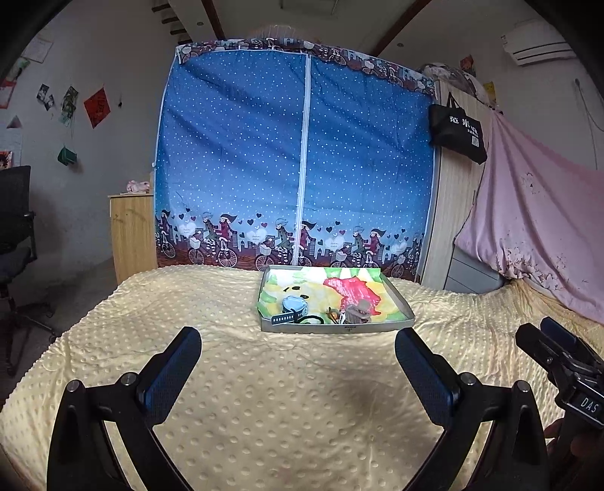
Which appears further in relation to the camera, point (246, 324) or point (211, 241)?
point (211, 241)

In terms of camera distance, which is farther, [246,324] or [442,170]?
[442,170]

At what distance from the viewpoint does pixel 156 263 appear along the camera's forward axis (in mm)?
1228

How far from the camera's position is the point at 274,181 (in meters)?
1.042

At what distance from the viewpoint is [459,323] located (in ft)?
1.676

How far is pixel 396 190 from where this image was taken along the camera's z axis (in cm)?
108.3

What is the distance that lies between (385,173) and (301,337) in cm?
96.2

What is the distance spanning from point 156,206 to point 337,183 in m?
0.946

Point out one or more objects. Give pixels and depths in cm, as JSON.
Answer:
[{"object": "bumpy cream blanket", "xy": [264, 396], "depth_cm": 28.7}]

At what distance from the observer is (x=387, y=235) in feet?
3.739

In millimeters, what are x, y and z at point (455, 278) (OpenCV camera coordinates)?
(1020, 97, 1268)

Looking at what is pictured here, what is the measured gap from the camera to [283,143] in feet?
3.276

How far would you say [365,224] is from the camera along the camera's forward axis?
1.117 meters

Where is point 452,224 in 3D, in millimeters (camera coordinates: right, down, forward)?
(989, -252, 1245)

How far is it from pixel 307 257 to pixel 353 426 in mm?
921

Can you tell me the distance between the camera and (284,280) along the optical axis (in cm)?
64.7

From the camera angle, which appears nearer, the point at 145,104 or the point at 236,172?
the point at 236,172

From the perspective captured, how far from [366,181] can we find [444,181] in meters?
0.578
